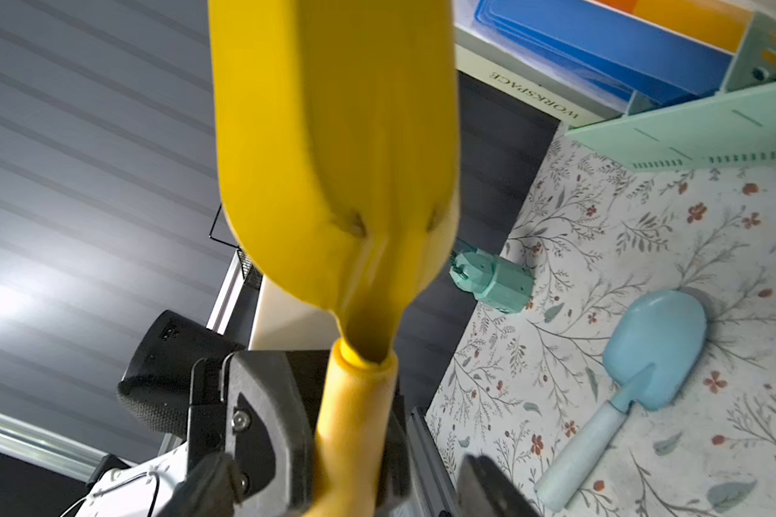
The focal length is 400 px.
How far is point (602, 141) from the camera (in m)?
0.39
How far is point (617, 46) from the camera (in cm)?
30.7
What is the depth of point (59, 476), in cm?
70.2
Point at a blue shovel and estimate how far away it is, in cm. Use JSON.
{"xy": [656, 342], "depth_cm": 31.8}
